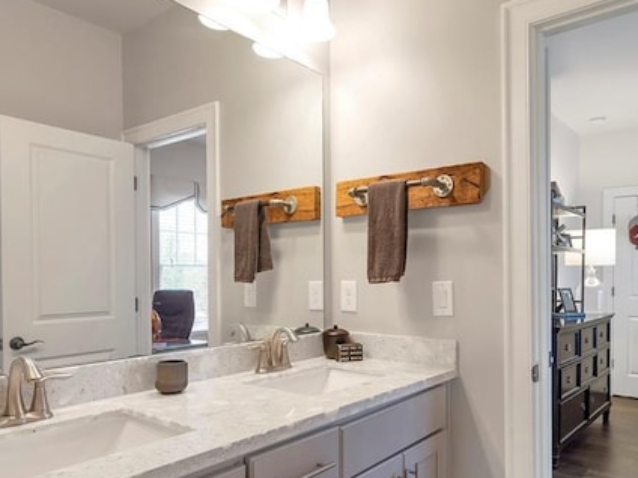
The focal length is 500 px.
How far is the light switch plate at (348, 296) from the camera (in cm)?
213.3
